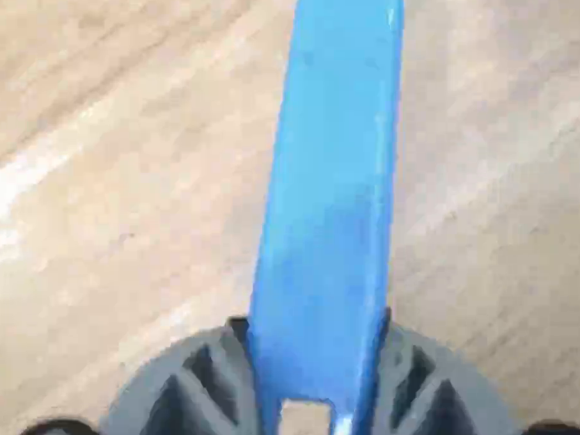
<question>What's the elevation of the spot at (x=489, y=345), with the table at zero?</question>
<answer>It's 0.00 m up.</answer>
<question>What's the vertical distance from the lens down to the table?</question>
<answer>The camera is at 0.18 m.</answer>
